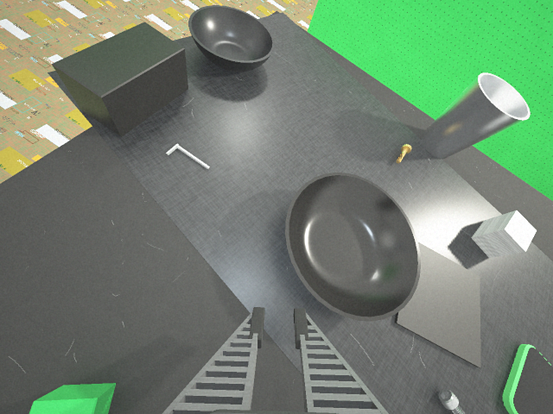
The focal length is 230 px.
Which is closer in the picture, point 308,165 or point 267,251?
point 267,251

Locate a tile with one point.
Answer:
(445, 307)

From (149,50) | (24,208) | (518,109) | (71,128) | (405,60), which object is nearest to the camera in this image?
(24,208)

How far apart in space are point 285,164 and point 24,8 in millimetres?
1852

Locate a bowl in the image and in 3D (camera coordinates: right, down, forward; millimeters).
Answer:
(352, 247), at (74, 39, 221)

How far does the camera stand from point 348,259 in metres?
0.214

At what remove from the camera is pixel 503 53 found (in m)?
0.421

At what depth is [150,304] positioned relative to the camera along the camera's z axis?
0.163 meters

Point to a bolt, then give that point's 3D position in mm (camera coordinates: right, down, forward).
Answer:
(450,401), at (138, 155, 180)

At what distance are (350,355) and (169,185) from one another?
0.685 ft

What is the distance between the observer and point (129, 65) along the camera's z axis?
18.4 centimetres

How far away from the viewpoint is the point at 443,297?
0.226m

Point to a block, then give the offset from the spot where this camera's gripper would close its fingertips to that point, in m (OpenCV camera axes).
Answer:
(125,77), offset (-0.120, -0.172, 0.027)

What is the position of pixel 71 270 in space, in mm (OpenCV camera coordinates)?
(-143, 44, 158)

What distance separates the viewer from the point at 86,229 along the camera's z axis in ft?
0.558

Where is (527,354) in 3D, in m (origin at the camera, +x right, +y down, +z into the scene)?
(0.244, 0.144, 0.221)

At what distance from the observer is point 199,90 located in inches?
9.88

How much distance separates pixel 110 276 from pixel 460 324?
1.017 ft

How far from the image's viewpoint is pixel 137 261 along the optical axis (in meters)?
0.171

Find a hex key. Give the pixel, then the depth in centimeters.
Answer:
(187, 153), 21.4 centimeters

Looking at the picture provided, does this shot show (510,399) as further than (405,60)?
No

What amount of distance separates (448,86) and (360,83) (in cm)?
30.9
